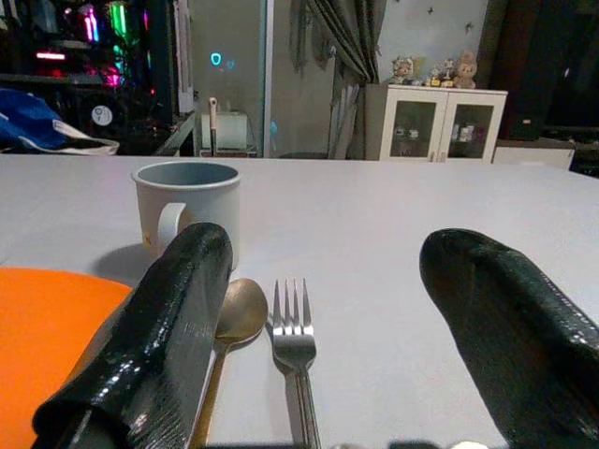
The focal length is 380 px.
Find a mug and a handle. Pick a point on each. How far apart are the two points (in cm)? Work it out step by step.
Mug: at (180, 194), depth ≈ 25.0 cm
Handle: at (302, 379), depth ≈ 20.0 cm
Difference across the image ≈ 12.8 cm
Depth difference = 25.0 − 20.0 = 5.0 cm
Straight-line distance = √(difference across the image² + depth difference²) = √(12.8² + 5.0²) = 13.7 cm
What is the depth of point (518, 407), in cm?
6.8
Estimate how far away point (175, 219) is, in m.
0.239
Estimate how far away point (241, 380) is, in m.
0.199
